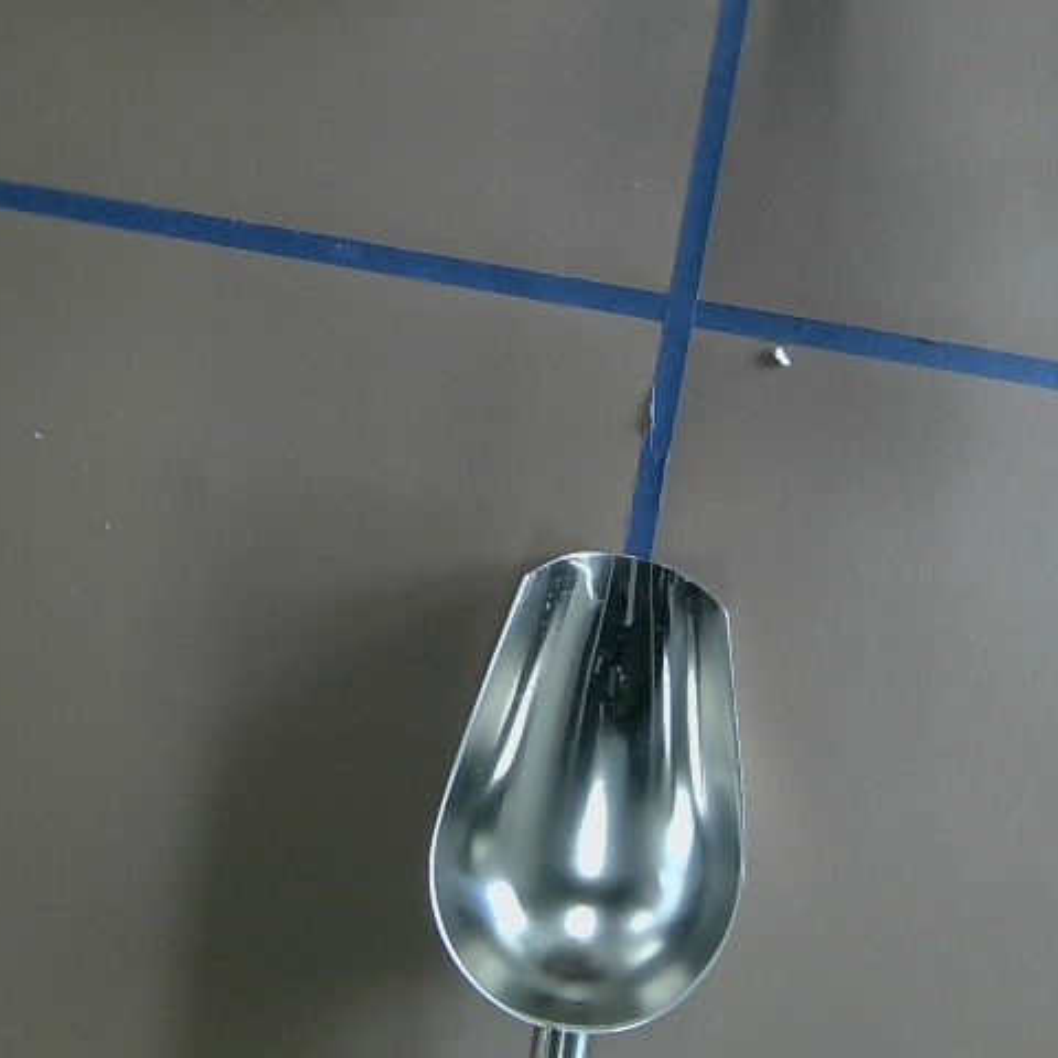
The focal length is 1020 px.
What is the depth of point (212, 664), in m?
0.36
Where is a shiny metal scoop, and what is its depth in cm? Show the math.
Pixel: (587, 836)
Edge pixels: (444, 804), (741, 804)
Size in pixels = 741 - 444 = 297 px
Physical size ~ 9.7 cm
Distance = focal length * physical size / size in pixels = 1020 * 9.7 / 297 = 33.3 cm
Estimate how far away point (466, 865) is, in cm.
32.3
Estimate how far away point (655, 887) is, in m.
0.33
